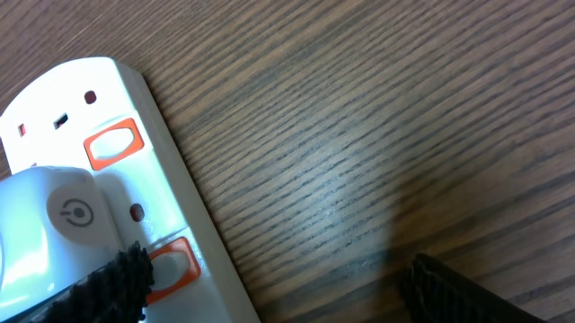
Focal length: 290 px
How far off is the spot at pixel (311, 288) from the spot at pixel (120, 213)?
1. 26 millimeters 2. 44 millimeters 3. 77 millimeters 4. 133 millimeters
3.
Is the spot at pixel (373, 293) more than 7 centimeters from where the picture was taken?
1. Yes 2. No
1.
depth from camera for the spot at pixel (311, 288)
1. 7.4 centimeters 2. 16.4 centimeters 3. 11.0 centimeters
3.
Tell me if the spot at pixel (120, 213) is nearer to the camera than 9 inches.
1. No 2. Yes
2.
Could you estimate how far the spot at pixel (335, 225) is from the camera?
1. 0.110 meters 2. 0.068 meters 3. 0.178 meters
1.
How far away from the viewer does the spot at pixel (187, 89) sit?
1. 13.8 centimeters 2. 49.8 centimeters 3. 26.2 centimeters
1.
